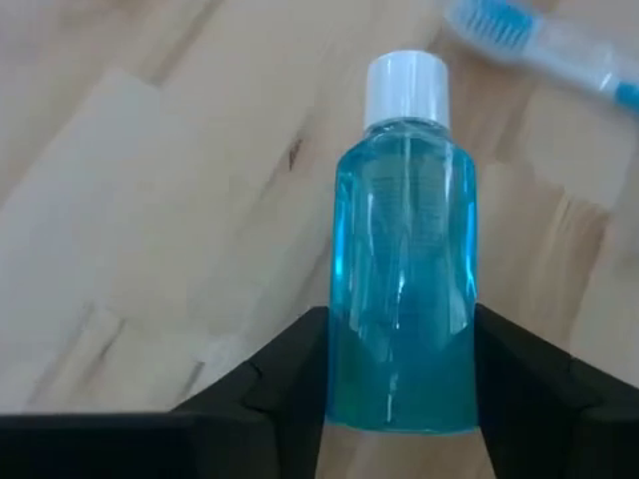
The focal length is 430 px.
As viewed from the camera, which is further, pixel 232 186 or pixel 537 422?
pixel 232 186

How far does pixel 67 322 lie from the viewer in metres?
0.132

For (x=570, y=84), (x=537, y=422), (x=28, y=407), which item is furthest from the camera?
(x=570, y=84)

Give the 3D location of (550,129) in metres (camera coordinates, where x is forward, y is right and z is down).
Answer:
(0.141, 0.079, -0.038)

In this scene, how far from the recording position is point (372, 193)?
99 mm

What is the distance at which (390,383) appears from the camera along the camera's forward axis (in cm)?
8.7

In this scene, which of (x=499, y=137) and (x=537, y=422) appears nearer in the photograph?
(x=537, y=422)

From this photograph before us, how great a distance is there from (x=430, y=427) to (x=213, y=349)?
67 millimetres

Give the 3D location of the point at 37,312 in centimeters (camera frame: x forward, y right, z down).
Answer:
(13.3, -8.2, 2.1)

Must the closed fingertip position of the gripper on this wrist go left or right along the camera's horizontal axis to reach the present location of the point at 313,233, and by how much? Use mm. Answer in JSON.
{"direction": "left", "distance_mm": 22}

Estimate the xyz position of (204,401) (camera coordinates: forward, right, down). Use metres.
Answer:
(0.062, -0.016, 0.023)

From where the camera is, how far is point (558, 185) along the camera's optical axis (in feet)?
0.444

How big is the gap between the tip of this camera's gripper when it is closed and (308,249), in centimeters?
3.9

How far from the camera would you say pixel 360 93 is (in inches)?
5.86

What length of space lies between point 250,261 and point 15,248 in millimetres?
72

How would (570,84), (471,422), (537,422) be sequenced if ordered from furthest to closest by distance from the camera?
1. (570,84)
2. (471,422)
3. (537,422)

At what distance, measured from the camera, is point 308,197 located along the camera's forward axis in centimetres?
13.9

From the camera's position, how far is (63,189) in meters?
0.144

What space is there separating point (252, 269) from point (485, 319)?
71mm

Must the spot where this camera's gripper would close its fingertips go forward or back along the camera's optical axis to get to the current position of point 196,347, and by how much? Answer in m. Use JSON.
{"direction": "forward", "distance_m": 0.019}

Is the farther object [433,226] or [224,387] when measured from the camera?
[433,226]

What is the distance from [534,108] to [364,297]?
0.331 ft

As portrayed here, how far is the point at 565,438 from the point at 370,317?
0.142 ft

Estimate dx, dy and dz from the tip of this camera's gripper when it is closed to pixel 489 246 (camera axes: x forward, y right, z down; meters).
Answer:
(0.023, 0.033, -0.018)

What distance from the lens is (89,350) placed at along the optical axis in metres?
0.129

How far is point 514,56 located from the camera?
0.467 feet
